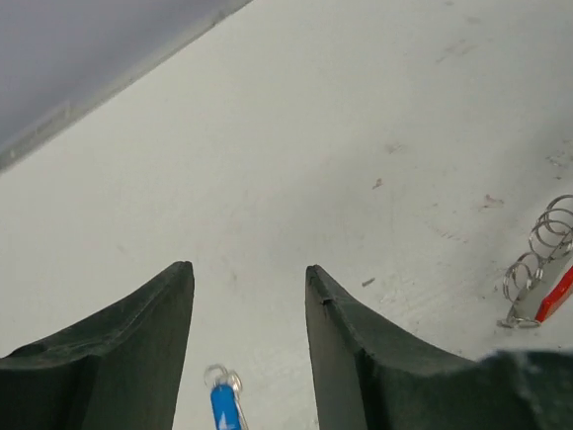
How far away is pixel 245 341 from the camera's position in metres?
0.386

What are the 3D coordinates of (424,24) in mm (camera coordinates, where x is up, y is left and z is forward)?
(194, -139, 443)

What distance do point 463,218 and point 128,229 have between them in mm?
331

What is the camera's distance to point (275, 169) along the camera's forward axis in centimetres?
43.2

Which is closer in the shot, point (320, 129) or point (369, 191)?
point (369, 191)

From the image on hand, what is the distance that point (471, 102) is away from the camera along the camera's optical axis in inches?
15.96

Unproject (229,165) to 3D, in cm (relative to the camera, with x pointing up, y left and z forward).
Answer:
(5.2, 6.0, 44.7)

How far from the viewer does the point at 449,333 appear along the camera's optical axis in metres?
0.349

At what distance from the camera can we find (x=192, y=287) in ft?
0.488

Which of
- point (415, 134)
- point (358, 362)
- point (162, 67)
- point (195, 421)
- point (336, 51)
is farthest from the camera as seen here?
point (162, 67)

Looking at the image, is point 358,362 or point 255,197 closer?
point 358,362

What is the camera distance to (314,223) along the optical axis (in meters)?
0.405

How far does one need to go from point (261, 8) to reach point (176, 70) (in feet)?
0.406

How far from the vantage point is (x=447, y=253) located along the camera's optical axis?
369mm

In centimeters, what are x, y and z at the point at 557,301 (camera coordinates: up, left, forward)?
(-6.3, -19.9, 32.2)

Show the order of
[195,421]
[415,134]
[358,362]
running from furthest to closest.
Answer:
[415,134], [195,421], [358,362]

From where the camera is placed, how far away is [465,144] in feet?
1.294

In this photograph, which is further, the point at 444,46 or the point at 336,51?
the point at 336,51

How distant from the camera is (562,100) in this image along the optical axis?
0.386 metres

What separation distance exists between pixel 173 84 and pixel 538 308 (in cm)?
43.0

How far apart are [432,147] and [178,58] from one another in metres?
0.313

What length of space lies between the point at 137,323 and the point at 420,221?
0.331 metres

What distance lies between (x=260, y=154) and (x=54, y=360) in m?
0.389
